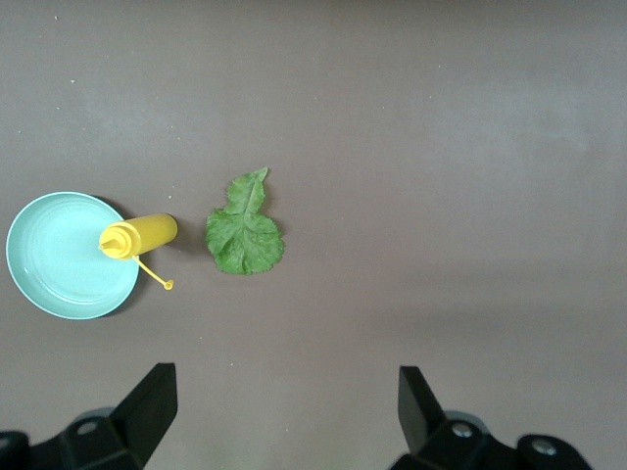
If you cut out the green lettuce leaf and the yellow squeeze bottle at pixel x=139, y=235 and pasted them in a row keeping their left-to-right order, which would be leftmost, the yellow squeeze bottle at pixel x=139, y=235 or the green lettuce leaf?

The yellow squeeze bottle.

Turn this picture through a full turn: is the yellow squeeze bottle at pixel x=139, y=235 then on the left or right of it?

Left.

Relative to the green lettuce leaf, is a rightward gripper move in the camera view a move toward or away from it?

Away from.

